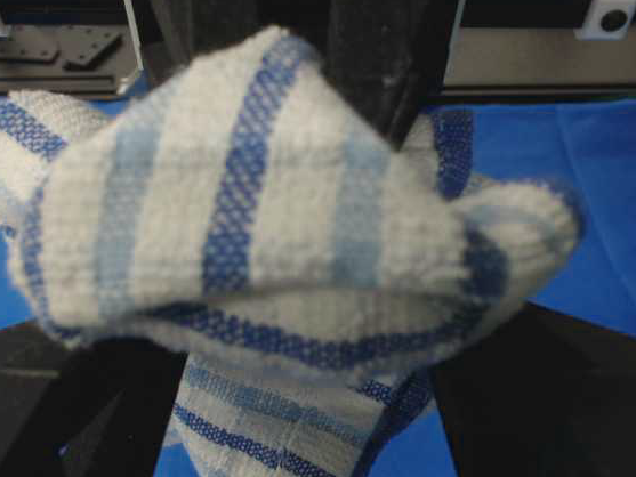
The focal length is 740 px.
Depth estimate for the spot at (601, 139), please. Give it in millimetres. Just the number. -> 546
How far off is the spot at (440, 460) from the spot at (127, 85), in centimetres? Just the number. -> 39.1
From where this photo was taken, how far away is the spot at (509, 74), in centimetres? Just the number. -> 61.8
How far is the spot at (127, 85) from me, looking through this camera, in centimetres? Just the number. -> 59.8
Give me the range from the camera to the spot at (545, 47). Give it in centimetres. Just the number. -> 65.0
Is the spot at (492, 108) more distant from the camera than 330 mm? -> yep
